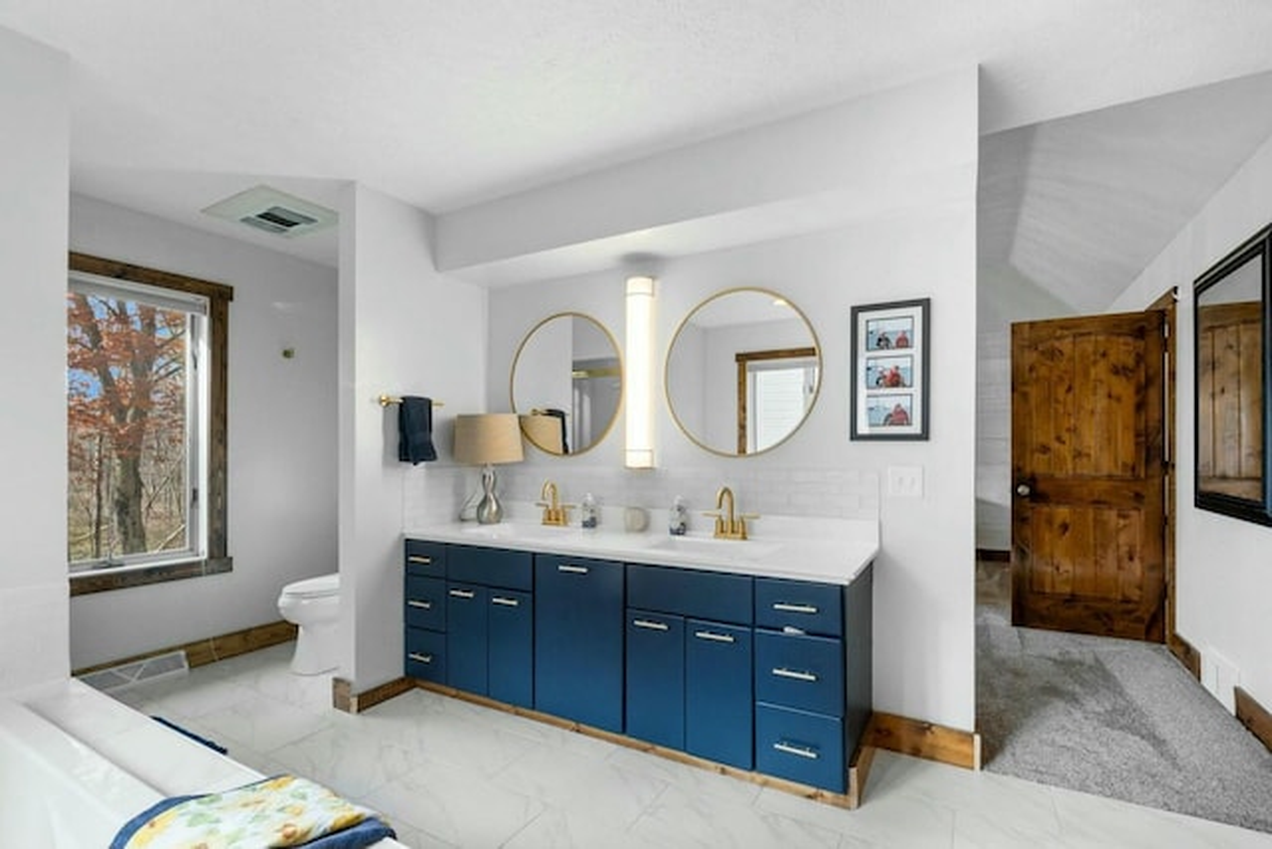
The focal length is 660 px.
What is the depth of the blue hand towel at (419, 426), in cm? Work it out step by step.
Opposite edges: (415, 396), (416, 465)
True size: about 33.7 cm
Apparent size = sqrt((416 - 415)^2 + (465 - 396)^2) = 69 px
Distance = focal length * true size / apparent size = 660 * 33.7 / 69 = 322.3 cm
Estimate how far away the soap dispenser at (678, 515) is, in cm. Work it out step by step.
Opposite edges: (679, 496), (678, 536)
True size: about 18.8 cm
Apparent size = sqrt((679 - 678)^2 + (536 - 496)^2) = 40 px
Distance = focal length * true size / apparent size = 660 * 18.8 / 40 = 310.2 cm
